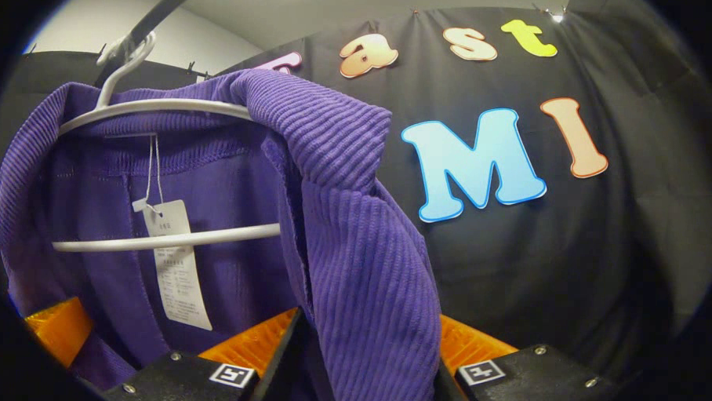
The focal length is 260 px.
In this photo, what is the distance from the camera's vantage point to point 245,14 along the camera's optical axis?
1527 millimetres

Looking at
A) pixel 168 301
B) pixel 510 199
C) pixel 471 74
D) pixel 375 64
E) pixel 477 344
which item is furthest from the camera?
pixel 375 64

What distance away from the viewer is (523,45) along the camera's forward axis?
0.643 meters

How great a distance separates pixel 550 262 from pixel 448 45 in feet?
3.002

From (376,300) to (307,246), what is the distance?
0.122 ft

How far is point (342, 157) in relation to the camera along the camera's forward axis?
0.090m

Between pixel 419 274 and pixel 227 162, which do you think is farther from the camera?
pixel 227 162

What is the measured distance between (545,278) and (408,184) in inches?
20.24

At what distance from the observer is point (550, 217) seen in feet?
1.781

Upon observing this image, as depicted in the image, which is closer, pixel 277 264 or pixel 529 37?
pixel 277 264

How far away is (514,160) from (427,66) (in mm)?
485

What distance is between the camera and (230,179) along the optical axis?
0.142 m

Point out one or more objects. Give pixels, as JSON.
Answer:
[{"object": "white hanger", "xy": [167, 104]}]

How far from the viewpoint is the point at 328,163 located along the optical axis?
8.9cm

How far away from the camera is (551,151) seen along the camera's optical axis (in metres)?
0.571

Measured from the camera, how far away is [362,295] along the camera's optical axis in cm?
8.1

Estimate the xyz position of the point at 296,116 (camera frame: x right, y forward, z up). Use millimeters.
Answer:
(-23, 90, 36)

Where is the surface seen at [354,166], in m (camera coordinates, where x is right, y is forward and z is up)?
(-0.001, 0.091, 0.014)
